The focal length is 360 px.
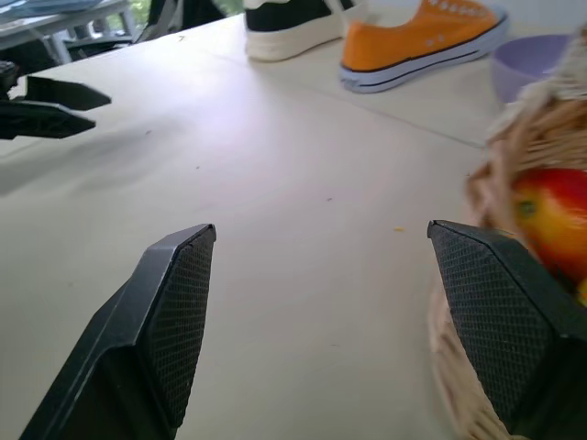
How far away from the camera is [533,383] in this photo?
2.41 inches

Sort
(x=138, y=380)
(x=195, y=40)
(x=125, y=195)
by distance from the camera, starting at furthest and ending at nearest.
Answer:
(x=195, y=40), (x=125, y=195), (x=138, y=380)

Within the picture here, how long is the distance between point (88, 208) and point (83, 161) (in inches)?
3.56

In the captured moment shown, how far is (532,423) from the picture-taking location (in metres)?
0.064

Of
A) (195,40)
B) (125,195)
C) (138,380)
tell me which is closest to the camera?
(138,380)

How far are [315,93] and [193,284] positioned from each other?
0.409 m

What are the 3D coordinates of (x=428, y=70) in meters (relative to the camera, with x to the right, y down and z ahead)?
(0.171, -0.183, 0.441)

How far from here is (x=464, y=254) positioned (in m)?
0.084

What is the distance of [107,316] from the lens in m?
0.062

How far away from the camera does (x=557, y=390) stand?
5.9cm

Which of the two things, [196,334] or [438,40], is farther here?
[438,40]

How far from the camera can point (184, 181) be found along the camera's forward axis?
1.080 ft

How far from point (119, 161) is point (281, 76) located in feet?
0.856

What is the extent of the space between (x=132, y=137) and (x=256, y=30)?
24.1 centimetres

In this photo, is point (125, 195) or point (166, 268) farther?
point (125, 195)

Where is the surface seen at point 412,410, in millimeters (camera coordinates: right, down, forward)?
(55, 86, 161)

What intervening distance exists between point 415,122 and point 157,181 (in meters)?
0.256

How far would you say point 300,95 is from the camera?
44.9 centimetres

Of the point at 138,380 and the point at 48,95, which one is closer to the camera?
the point at 138,380

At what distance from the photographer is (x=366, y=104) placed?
0.404 m

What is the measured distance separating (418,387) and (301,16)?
0.533 metres

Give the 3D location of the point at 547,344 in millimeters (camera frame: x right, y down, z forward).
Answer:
(42, 20, 58)

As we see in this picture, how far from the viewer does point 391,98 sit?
40.6 centimetres
